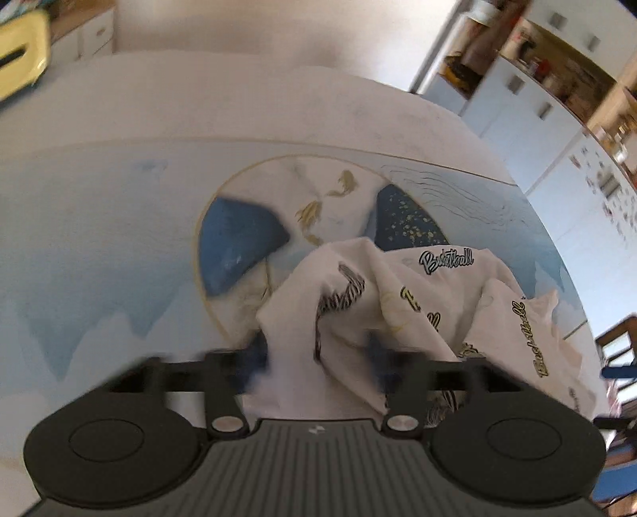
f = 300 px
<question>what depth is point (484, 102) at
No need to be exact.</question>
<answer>About 1873mm.</answer>
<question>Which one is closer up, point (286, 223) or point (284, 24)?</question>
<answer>Point (286, 223).</answer>
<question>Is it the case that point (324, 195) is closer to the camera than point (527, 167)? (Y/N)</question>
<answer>Y.</answer>
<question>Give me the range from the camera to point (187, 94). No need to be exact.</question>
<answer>About 322mm.</answer>
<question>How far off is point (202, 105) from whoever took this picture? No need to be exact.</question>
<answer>About 313mm.</answer>
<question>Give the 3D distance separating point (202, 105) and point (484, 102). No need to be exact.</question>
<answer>About 2424mm.</answer>
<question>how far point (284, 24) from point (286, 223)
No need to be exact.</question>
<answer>About 999mm.</answer>
